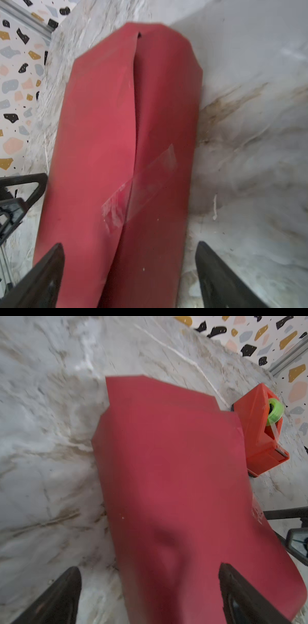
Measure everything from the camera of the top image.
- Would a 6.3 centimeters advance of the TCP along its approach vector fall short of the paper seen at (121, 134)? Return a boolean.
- false
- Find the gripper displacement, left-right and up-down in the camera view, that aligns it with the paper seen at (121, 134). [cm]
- left: 0.4 centimeters / up: 4.8 centimeters
